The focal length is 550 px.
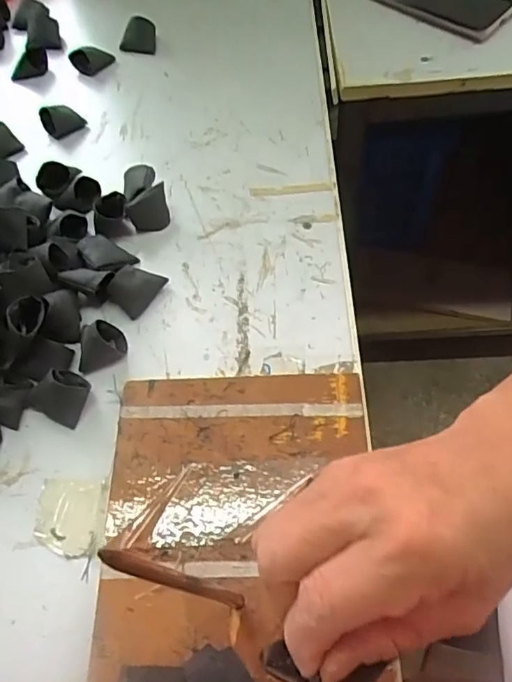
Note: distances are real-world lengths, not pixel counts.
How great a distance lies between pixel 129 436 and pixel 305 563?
0.239m

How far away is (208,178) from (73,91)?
23.0 centimetres

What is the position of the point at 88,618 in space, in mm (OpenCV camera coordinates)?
(-106, 175, 344)

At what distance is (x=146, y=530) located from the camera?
1.189ft

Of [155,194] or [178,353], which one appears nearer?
[178,353]

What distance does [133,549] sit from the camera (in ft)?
1.168

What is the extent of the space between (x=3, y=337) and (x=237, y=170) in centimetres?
26.4

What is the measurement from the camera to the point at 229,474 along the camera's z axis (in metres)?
0.373

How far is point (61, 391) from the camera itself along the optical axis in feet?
1.319

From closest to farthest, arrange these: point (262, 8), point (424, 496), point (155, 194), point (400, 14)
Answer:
1. point (424, 496)
2. point (155, 194)
3. point (400, 14)
4. point (262, 8)

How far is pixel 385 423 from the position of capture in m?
1.193

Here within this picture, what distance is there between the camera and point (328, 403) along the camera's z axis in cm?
39.6

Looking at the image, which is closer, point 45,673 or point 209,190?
point 45,673

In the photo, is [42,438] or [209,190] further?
[209,190]

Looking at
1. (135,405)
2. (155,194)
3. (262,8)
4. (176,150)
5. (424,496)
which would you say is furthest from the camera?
(262,8)

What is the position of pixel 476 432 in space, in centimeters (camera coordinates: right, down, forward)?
(8.8, 3.7, 21.7)

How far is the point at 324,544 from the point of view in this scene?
18.1cm

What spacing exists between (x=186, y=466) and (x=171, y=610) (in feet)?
0.295

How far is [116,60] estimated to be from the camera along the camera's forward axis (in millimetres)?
637

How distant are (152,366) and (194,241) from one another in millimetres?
131

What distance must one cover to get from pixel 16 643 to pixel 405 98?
1.982 ft

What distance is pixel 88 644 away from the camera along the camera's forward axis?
1.101 feet

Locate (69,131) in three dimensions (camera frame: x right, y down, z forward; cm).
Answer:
(-19.8, -22.2, 57.7)
